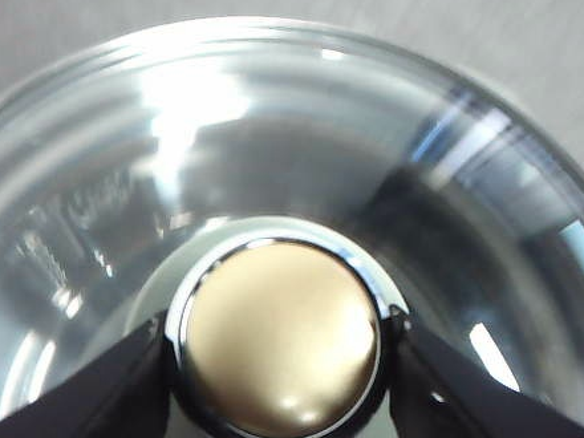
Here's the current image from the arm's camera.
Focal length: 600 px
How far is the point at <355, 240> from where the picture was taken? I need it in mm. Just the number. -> 201
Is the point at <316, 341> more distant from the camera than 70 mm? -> yes
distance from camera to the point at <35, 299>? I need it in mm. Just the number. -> 189
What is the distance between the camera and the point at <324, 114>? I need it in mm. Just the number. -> 196
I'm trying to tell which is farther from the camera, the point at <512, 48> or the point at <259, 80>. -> point at <512, 48>
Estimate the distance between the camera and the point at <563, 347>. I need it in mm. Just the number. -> 173
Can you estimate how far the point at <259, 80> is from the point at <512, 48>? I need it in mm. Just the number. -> 289
